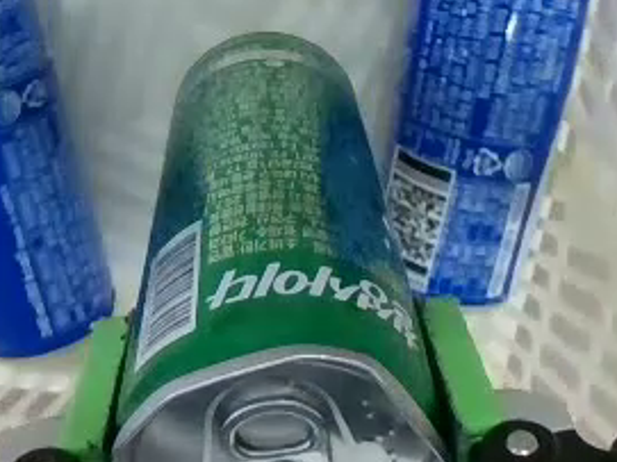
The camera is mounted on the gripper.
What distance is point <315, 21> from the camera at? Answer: Around 0.260 meters.
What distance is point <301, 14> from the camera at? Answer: Around 0.259 meters.
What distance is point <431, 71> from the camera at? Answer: Around 0.229 meters.
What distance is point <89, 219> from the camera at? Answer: Around 0.258 meters.
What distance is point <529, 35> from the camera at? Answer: Around 0.217 meters.
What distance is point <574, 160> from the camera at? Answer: Around 0.242 meters.
